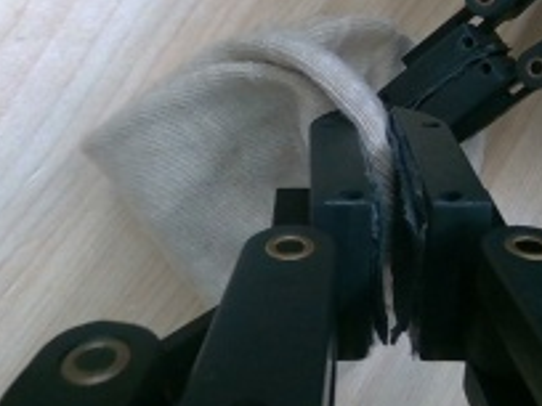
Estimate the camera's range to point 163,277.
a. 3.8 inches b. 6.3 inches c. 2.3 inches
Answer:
b
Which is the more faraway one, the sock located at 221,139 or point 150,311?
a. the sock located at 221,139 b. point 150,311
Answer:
b
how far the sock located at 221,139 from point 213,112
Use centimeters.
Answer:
0.6 centimeters.
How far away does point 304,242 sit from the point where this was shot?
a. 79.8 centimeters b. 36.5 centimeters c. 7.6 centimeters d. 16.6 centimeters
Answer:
c
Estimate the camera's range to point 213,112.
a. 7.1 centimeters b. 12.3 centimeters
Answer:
b
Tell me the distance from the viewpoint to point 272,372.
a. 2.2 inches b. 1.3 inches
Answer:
a
